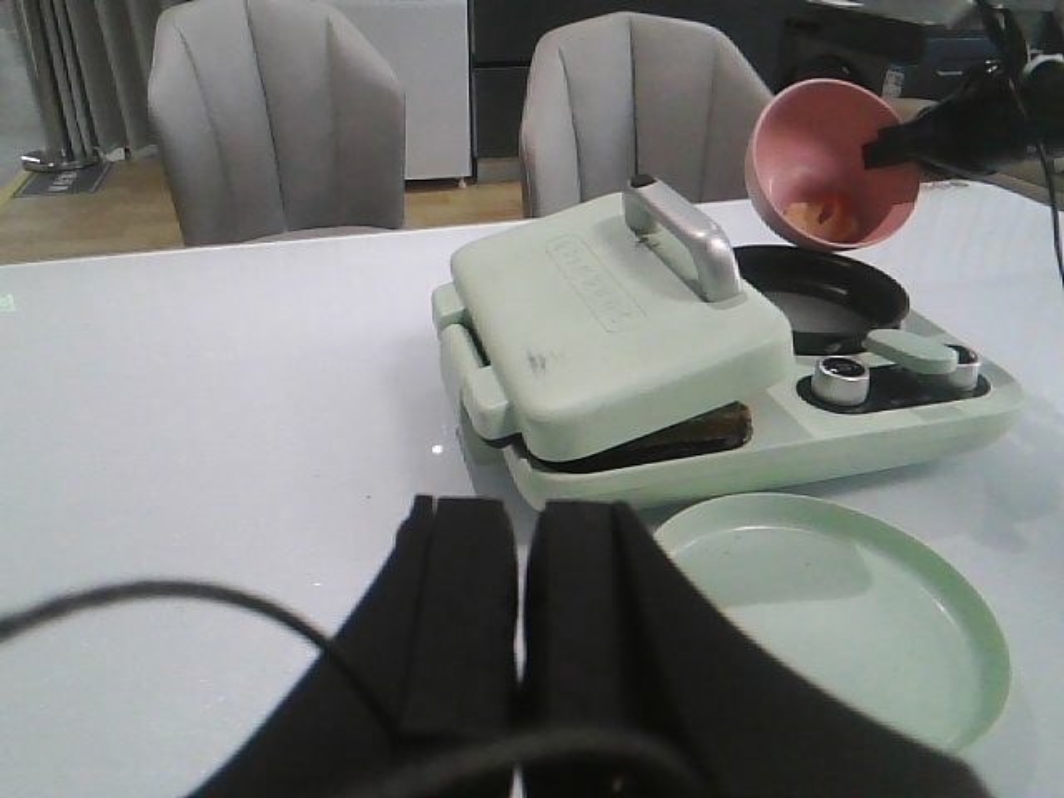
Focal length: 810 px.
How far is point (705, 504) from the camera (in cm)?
48.4
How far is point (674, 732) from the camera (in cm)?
6.9
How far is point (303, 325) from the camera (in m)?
0.735
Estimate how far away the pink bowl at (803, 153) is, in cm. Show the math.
Physical size: about 12.8 cm
Edge pixels: (796, 83), (858, 246)
Size in pixels = sqrt((858 - 796)^2 + (246 - 83)^2) = 174 px
Distance from the camera = focal length * physical size / size in pixels = 810 * 12.8 / 174 = 59.6 cm
